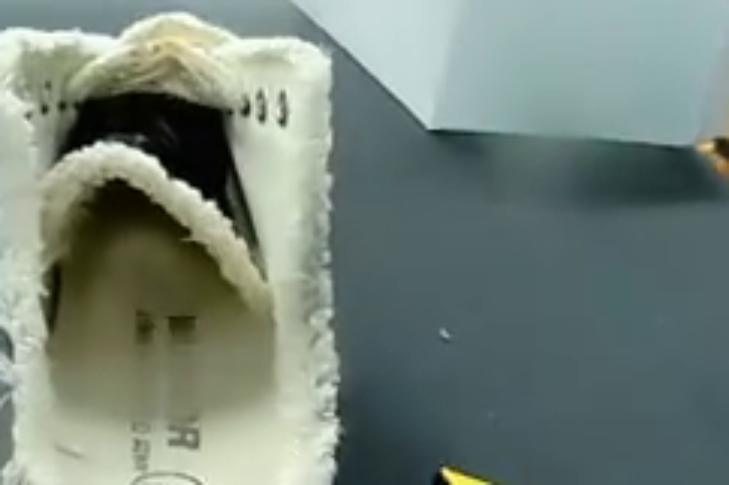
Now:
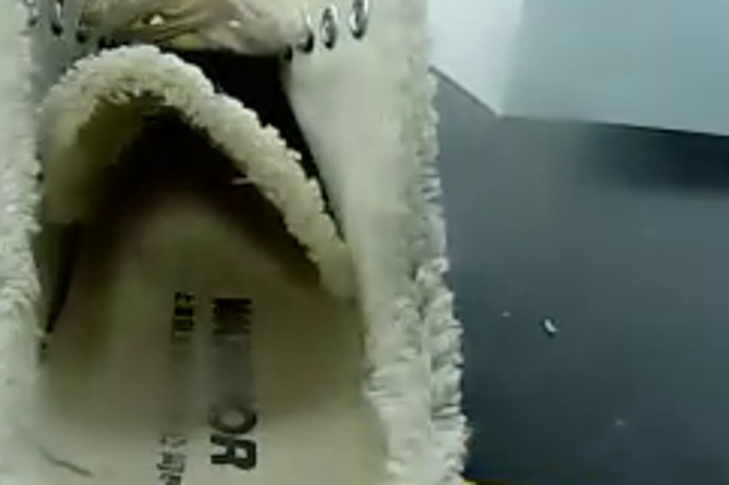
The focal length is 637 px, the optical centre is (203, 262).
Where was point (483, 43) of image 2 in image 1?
[421, 57]
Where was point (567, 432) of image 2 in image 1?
[454, 421]
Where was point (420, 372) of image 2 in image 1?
[308, 388]
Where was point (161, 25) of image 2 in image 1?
[126, 79]
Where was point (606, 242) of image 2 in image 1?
[516, 254]
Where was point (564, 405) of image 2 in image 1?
[454, 398]
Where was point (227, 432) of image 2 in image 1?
[179, 422]
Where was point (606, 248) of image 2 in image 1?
[514, 259]
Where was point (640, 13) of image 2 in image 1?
[573, 36]
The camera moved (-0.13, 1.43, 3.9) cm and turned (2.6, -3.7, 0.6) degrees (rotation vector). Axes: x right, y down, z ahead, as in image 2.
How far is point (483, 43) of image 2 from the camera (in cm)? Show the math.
Match in image 1: (421, 57)
Lens distortion: too large to triangulate
Estimated depth ≈ 32.6 cm
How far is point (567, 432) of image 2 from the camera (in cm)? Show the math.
Match in image 1: (454, 421)
Lens distortion: too large to triangulate
Estimated depth ≈ 14.0 cm
